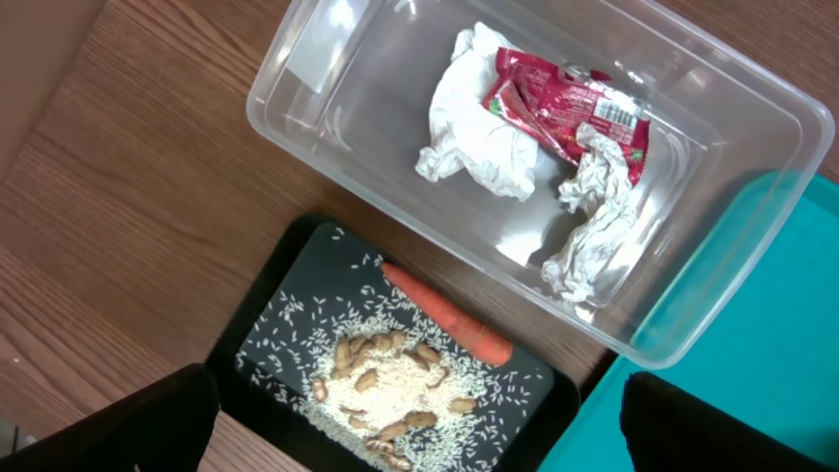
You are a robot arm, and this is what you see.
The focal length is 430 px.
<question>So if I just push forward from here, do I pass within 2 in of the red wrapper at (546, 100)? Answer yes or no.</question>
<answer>No.</answer>
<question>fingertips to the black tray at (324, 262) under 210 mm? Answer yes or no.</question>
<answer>No.</answer>
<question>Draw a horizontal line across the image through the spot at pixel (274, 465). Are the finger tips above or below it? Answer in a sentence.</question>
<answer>The finger tips appear above the spot at pixel (274, 465) in the image.</answer>
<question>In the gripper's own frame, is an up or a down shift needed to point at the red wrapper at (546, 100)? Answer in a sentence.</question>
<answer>In the gripper's frame, pointing straight at the red wrapper at (546, 100) requires the gripper to move up.</answer>
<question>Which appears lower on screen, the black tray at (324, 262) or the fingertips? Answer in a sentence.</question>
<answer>In the photo, the fingertips appear lower than the black tray at (324, 262).</answer>
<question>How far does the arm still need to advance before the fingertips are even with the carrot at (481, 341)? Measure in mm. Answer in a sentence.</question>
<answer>Looking down the gripper's axis, the fingertips are behind the carrot at (481, 341) by 202 mm.</answer>
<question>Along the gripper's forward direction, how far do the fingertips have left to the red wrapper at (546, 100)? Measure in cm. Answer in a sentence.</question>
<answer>Along the gripper's pointing direction, the red wrapper at (546, 100) lies ahead of the fingertips by 25.1 cm.</answer>
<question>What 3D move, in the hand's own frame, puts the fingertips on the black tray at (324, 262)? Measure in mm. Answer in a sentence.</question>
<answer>Measured from the fingertips in the gripper's own frame, the black tray at (324, 262) lies 84 mm to the left, 112 mm down and 254 mm forward.</answer>
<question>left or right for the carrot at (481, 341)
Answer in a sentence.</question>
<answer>The lateral correction needed for the carrot at (481, 341) is to the right.</answer>
